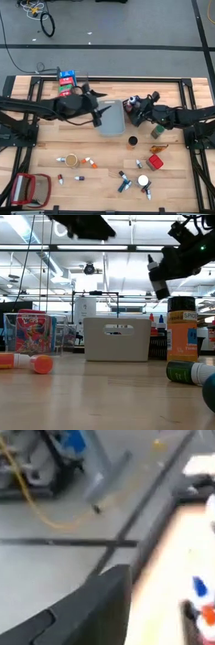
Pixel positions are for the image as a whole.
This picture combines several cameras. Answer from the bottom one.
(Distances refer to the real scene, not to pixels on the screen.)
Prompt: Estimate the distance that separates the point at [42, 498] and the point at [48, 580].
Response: 1.13m

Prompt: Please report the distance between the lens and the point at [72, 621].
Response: 0.07m

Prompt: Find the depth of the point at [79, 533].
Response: 2.48m

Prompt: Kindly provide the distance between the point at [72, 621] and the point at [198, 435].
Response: 3.08m

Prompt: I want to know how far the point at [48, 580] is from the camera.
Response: 2.21m

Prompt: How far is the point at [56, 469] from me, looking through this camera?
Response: 3.08m

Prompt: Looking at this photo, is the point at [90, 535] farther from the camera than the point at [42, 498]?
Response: No

